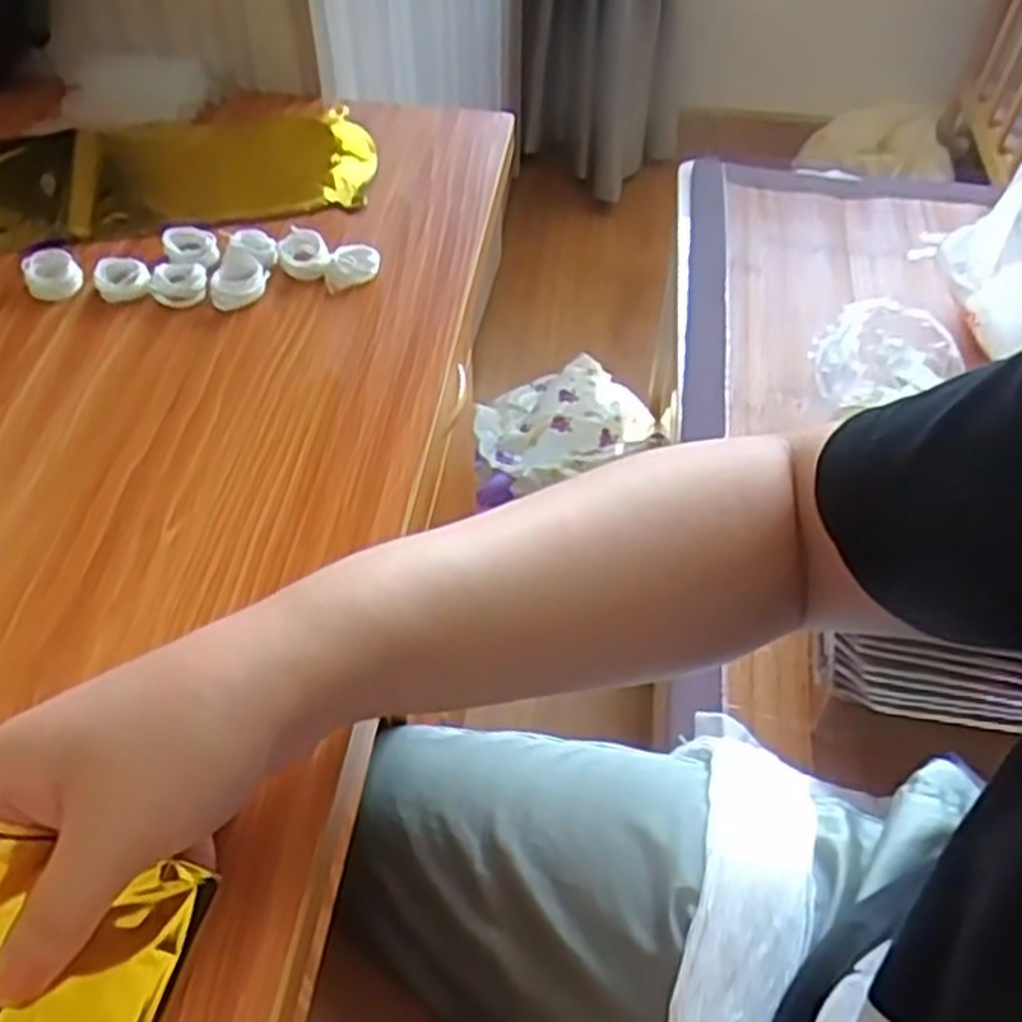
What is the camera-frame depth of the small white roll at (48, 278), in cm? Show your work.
Edges: (22, 274), (83, 274)
Real span parallel to the image plane ≈ 3.3 cm
Apparent span = 83 - 22 = 61 px
Focal length ≈ 930 px
Depth = focal length × real span / apparent span = 930 × 3.3 / 61 = 50.3 cm
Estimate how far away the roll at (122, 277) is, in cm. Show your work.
Edges: (92, 280), (150, 280)
Real span parallel to the image plane ≈ 3.1 cm
Apparent span = 150 - 92 = 58 px
Depth = focal length × real span / apparent span = 930 × 3.1 / 58 = 49.7 cm
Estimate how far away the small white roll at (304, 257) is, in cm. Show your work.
Edges: (303, 227), (303, 281)
Real span parallel to the image plane ≈ 3.0 cm
Apparent span = 281 - 227 = 54 px
Depth = focal length × real span / apparent span = 930 × 3.0 / 54 = 51.7 cm
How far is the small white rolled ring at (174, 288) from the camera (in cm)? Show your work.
Edges: (149, 285), (207, 285)
Real span parallel to the image plane ≈ 3.2 cm
Apparent span = 207 - 149 = 58 px
Depth = focal length × real span / apparent span = 930 × 3.2 / 58 = 51.3 cm
